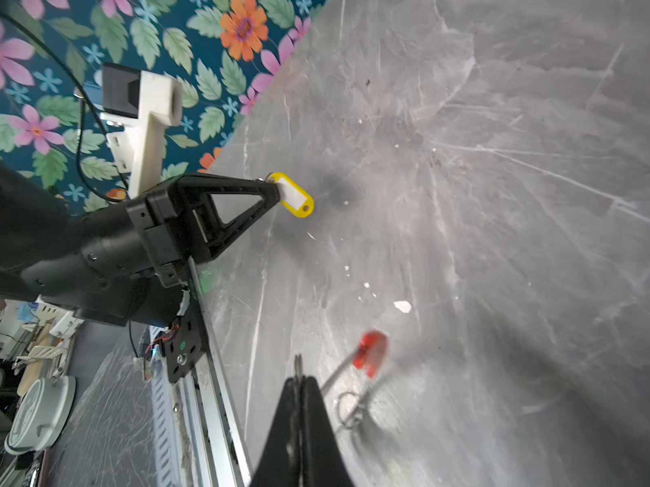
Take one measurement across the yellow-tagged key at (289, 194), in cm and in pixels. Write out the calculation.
Actual size ≈ 4.9 cm
Opposite edges: (268, 176), (311, 213)
Size in pixels = sqrt((311 - 268)^2 + (213 - 176)^2) = 57 px
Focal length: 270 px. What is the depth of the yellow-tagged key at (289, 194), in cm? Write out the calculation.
Distance = focal length * actual size / size in pixels = 270 * 4.9 / 57 = 23.2 cm
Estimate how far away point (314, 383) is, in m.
0.09
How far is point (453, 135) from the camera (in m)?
0.25
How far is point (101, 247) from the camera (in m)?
0.20
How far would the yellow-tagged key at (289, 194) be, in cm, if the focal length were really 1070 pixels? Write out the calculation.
Distance = focal length * actual size / size in pixels = 1070 * 4.9 / 57 = 92.0 cm
